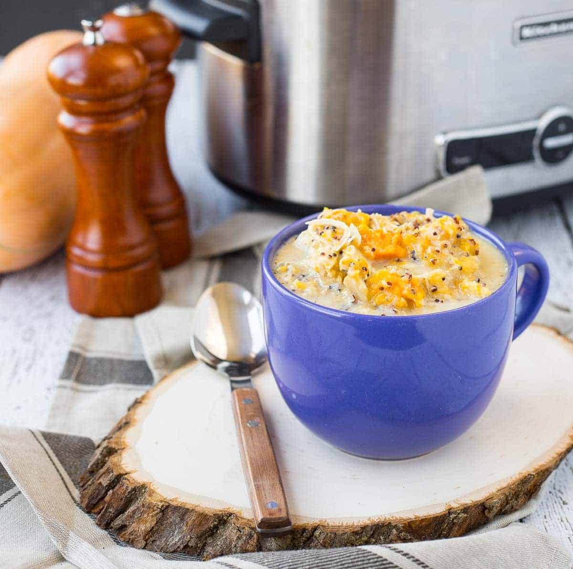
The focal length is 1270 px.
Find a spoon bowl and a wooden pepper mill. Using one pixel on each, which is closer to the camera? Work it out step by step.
Spoon bowl: pixel (229, 331), depth ≈ 64.3 cm
Wooden pepper mill: pixel (105, 178), depth ≈ 71.9 cm
Compare the depths: 64.3 < 71.9
Closer: spoon bowl
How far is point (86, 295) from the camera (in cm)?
74.3
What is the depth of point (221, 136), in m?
0.823
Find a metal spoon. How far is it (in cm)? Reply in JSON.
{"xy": [237, 362], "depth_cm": 62.3}
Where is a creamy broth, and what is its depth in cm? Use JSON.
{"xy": [389, 263], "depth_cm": 55.3}
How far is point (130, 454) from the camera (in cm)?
56.7
